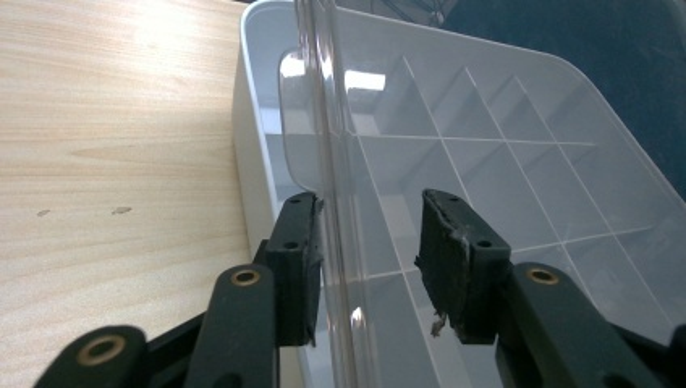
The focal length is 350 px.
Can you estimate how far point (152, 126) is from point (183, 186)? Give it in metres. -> 0.046 metres
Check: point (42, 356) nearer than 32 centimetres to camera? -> Yes
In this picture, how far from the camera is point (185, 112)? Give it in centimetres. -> 22.9 centimetres
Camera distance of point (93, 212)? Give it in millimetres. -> 178 millimetres
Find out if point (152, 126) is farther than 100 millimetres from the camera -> Yes
